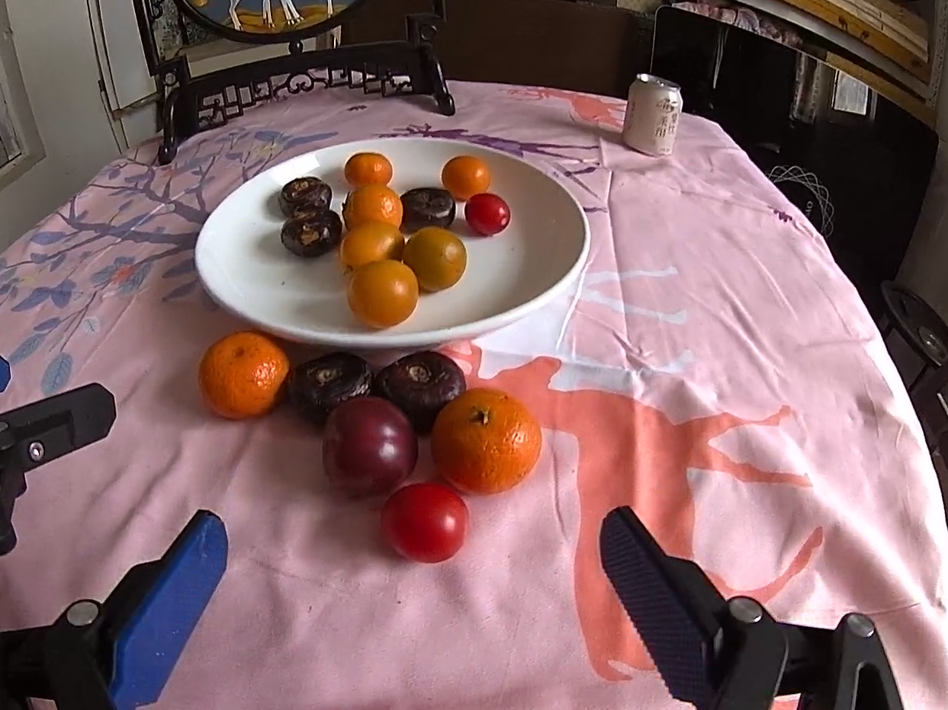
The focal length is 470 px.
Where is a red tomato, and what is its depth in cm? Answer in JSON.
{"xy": [424, 522], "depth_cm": 16.1}
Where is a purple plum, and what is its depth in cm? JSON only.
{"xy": [371, 447], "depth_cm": 17.4}
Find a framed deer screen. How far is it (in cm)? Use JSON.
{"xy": [302, 0], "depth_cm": 43.8}
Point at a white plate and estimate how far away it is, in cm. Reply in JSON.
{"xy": [521, 306], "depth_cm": 21.7}
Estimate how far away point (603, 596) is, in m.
0.158
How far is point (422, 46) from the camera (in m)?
0.508
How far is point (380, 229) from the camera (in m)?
0.262
